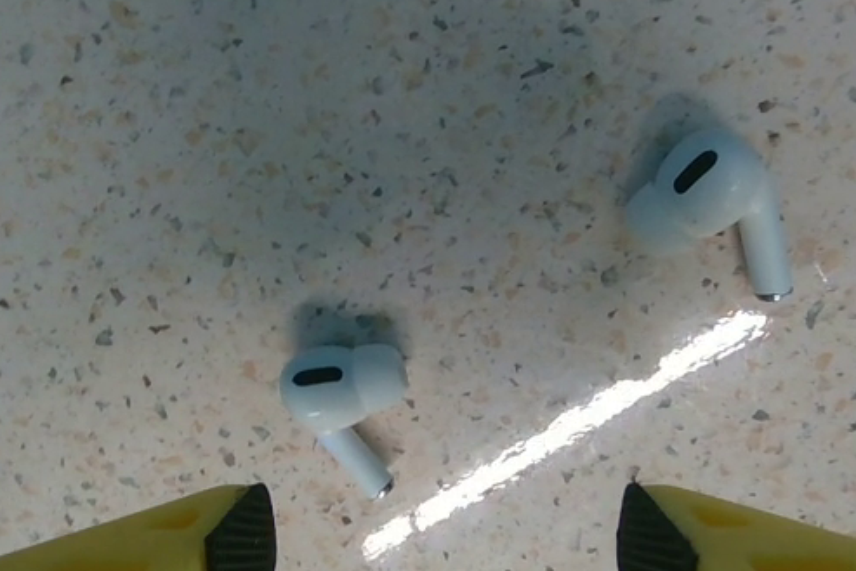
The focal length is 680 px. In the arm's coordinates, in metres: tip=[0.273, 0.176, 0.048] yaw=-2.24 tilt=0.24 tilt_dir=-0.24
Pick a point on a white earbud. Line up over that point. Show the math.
White earbud: at (712, 184)
Spot straight below the gripper: (463, 401)
Error right in the picture ≈ 0.039 m
Error up in the picture ≈ 0.043 m
Picture right, in the arm's axes = (cos(yaw), sin(yaw)) = (cos(-2.24), sin(-2.24)) = (-0.620, -0.784)
Picture up, in the arm's axes = (-sin(yaw), cos(yaw)) = (0.784, -0.620)
Move = error right × picture right + error up × picture up = 0.039 × (-0.620, -0.784) + 0.043 × (0.784, -0.620) = (0.010, -0.057) m
Target = tip + move = (0.273, 0.176) + (0.010, -0.057) = (0.283, 0.119) m
Distance to move = √(0.010² + (-0.057)²) = 0.058 m
Lined up before moving (within 0.02 m)? 0.058 ≥ 0.02, so no
